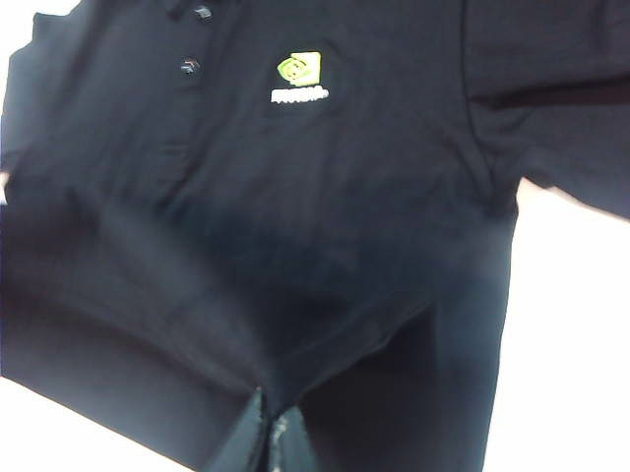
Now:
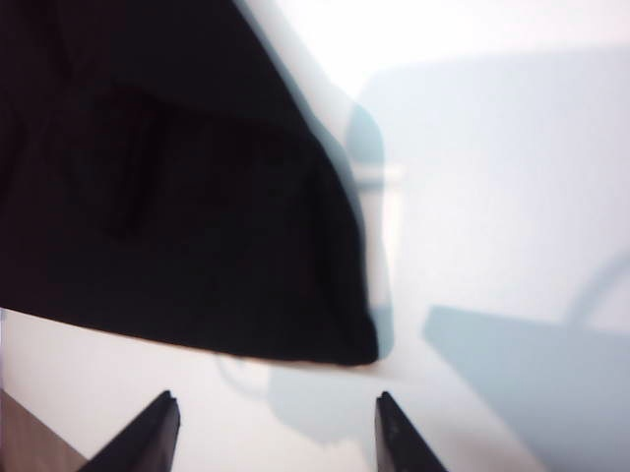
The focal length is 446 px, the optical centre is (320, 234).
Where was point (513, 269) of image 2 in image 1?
out of view
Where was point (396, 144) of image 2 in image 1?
[498, 432]
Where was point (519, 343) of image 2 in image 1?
out of view
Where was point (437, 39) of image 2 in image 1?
[544, 379]
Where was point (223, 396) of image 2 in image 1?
out of view
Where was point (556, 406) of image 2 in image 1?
out of view
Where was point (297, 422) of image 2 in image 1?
out of view
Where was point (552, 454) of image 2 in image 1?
out of view
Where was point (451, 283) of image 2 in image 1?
out of view
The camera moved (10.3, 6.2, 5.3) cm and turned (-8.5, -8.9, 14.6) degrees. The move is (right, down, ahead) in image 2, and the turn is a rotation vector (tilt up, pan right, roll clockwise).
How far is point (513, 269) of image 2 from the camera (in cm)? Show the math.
In image 1: out of view, so can't triangulate
Depth by eye ≈ 12.2 cm
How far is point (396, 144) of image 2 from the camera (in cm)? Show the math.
In image 1: (498, 432)
Lens distortion: small
Without the rotation = (498, 432) rotated by (8.5, 8.9, -14.6) degrees = (612, 310)
Parallax in x = 612 - 396 = 216 px
Pixels from centre = 612 - 320 = 292 px
Depth = (focal length · move right - pixels from centre · move ahead) / parallax = (446 · 10.3 - 292 · 5.3) / 216 = (4593.8 - 1547.6) / 216 = 3046.2 / 216 = 14.1 cm
